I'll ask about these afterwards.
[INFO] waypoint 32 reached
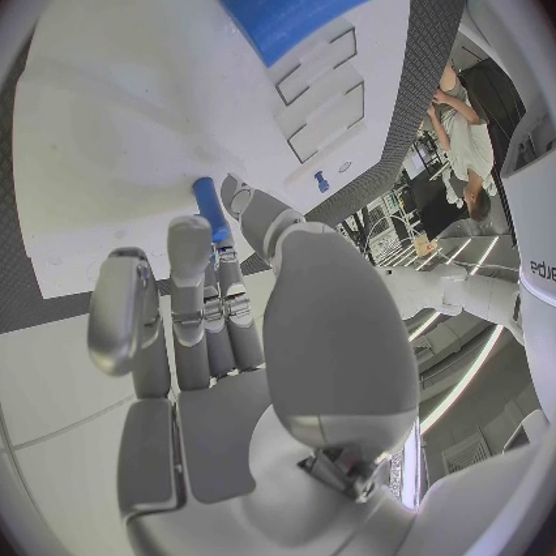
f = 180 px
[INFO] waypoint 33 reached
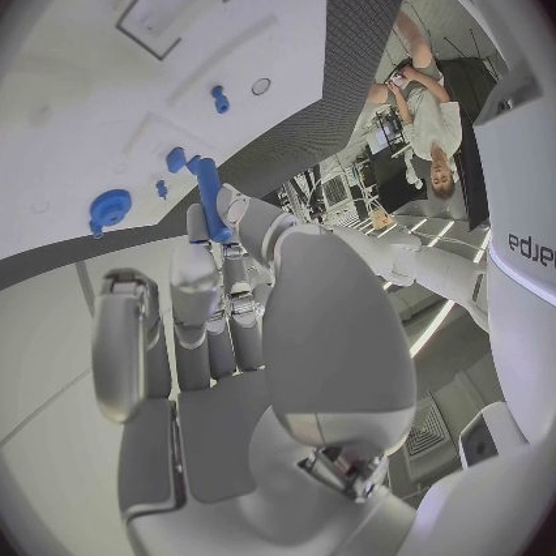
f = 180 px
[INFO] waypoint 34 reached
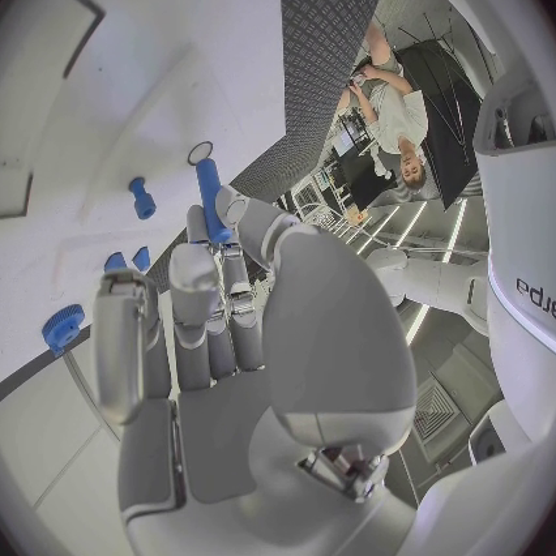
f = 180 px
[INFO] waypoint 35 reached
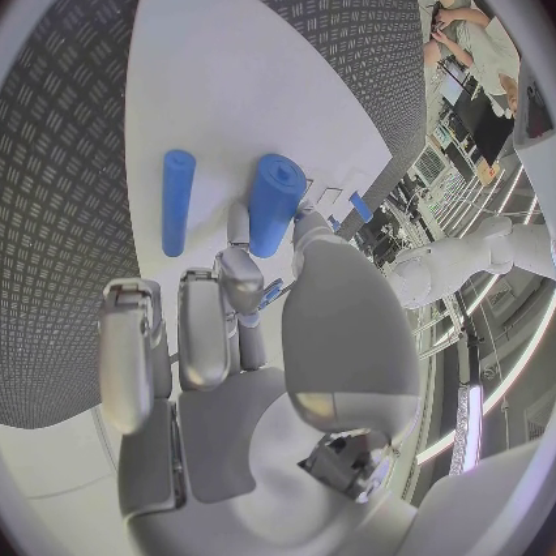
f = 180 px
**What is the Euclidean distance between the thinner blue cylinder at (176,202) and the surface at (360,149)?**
Around 209 millimeters, point to point.

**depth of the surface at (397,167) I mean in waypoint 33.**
Close to 2243 millimeters.

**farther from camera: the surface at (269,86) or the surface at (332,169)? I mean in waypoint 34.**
My answer is the surface at (332,169).

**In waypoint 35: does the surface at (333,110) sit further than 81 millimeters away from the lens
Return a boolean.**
True

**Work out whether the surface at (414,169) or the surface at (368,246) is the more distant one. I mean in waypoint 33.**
The surface at (414,169) is further.

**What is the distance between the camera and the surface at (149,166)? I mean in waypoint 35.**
I'd say 62 millimeters.

